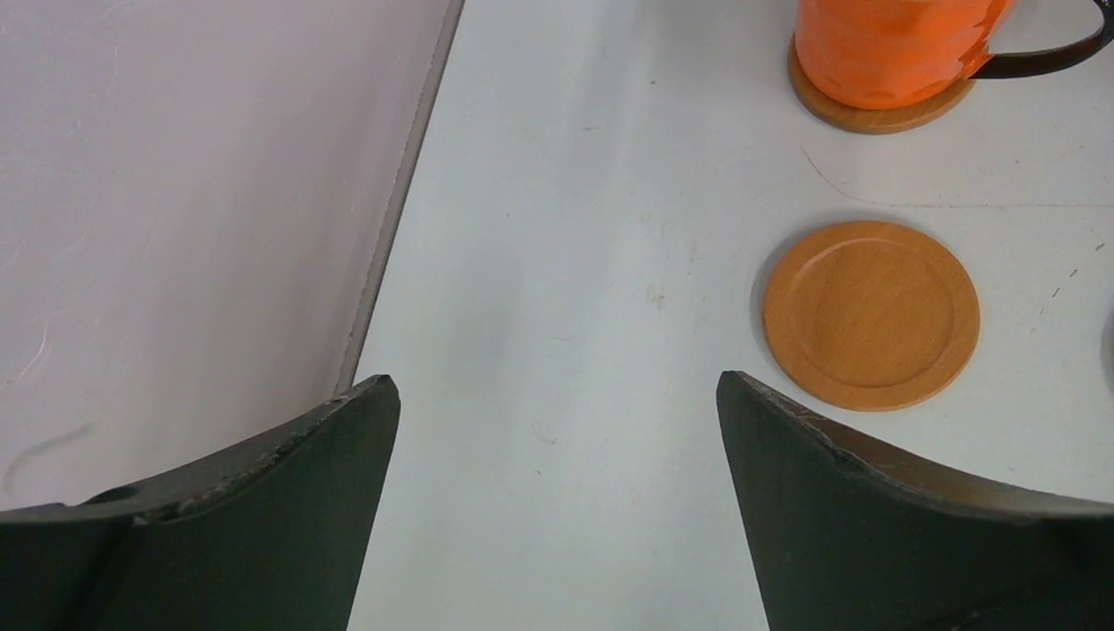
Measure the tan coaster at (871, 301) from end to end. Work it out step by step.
Physical size ≈ 8.8 cm
Edges: (871, 222), (871, 410)
Size in the image = 410 − 222 = 188 px
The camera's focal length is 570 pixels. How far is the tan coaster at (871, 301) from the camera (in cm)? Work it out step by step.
Distance from the camera = focal length × physical size / size in the image = 570 × 8.8 / 188 = 26.7 cm
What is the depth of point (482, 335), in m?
0.320
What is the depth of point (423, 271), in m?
0.342
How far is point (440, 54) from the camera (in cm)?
38.5
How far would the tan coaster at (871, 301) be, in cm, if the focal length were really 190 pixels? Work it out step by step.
Distance from the camera = focal length × physical size / size in the image = 190 × 8.8 / 188 = 8.9 cm
